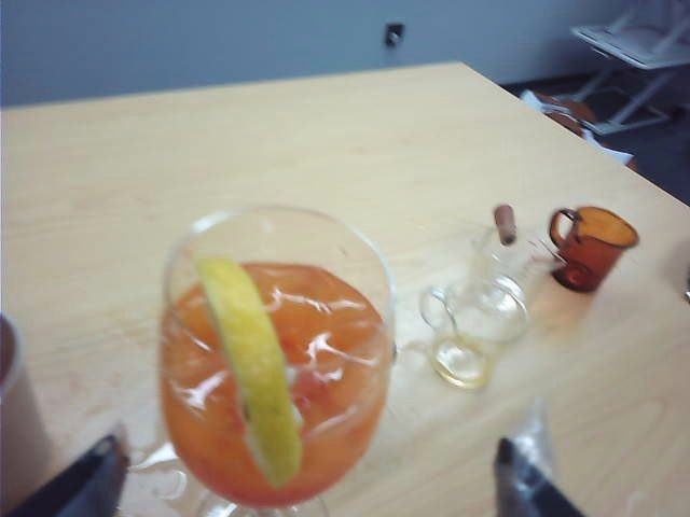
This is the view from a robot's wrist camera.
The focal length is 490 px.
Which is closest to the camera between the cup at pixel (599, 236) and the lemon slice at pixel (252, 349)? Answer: lemon slice
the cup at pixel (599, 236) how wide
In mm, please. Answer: 73
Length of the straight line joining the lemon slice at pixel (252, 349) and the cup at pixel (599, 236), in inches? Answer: 16.5
